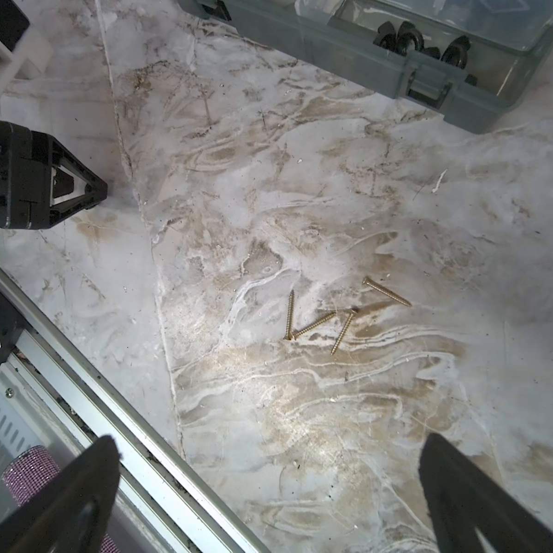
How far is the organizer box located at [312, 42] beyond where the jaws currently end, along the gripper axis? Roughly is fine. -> approx. 22 centimetres
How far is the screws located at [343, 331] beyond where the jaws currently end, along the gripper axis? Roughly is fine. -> approx. 14 centimetres
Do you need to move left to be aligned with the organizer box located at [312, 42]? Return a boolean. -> false
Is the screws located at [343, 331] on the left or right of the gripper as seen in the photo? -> right
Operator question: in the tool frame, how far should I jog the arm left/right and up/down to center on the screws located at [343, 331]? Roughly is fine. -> right by 6 centimetres, then down by 6 centimetres
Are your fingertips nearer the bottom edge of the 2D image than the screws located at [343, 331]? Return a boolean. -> true
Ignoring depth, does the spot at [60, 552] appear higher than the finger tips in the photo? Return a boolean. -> false
